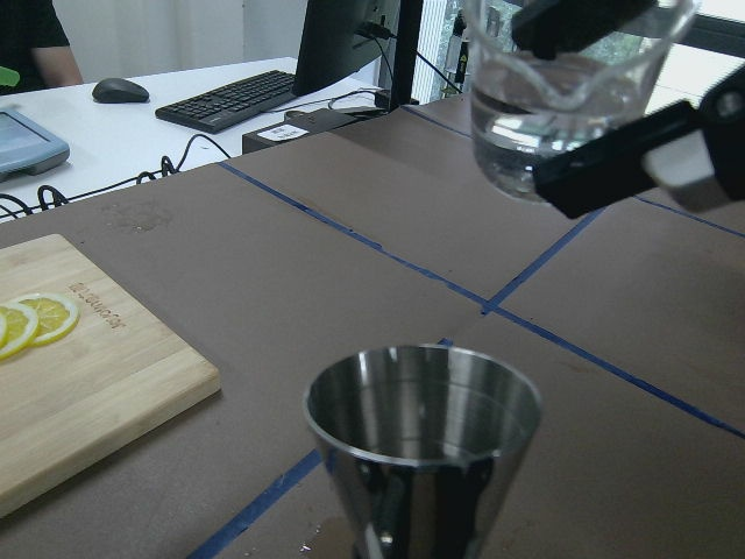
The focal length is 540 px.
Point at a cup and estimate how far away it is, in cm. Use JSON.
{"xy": [423, 427], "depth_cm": 13.8}
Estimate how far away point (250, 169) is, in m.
0.687
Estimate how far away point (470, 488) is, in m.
0.099
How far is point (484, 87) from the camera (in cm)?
13.5
